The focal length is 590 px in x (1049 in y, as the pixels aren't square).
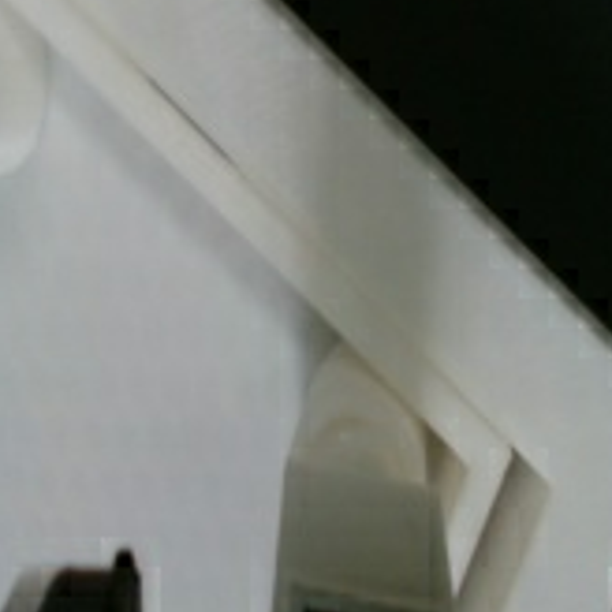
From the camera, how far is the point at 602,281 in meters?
0.141

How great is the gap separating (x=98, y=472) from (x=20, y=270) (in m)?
0.037

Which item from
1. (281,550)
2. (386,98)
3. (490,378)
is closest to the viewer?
(281,550)

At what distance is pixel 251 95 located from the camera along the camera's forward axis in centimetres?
12.4

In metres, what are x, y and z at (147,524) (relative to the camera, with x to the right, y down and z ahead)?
(-0.044, 0.034, 0.169)

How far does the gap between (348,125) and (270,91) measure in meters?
0.017

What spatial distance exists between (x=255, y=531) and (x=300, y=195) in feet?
0.205

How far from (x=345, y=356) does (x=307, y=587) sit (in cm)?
5.2

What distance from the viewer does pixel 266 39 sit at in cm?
12.2

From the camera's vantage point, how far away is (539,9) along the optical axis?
0.135m

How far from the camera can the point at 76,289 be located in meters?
0.164

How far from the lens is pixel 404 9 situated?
141mm

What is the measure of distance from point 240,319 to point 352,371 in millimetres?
34

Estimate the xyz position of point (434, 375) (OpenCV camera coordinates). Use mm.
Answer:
(28, 8, 125)

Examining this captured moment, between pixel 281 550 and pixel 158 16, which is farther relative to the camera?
pixel 158 16

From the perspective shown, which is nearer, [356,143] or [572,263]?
[356,143]

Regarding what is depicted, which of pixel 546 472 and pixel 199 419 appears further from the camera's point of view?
pixel 199 419

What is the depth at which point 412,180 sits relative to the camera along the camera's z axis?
0.120 metres

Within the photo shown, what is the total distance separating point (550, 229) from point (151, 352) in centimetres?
10.5

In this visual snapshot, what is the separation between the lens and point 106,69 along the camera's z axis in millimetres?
128

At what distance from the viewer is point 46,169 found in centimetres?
16.1

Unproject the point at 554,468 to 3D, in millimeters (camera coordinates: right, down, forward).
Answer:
(53, 19, 123)

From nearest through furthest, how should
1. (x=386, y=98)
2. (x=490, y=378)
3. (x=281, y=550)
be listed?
(x=281, y=550)
(x=490, y=378)
(x=386, y=98)
